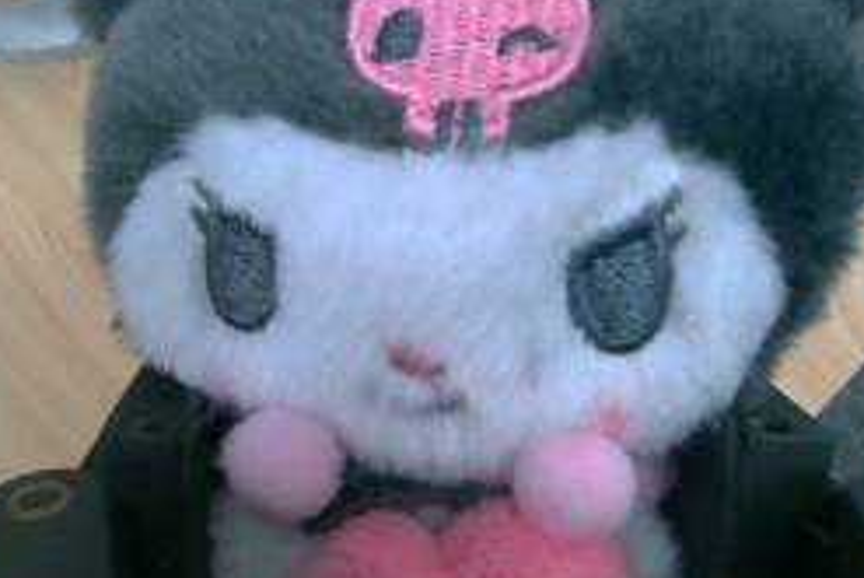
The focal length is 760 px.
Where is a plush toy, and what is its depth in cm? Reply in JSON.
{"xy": [480, 113], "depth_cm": 6.4}
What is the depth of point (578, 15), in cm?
6.2
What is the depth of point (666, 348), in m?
0.069
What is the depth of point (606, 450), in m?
0.070
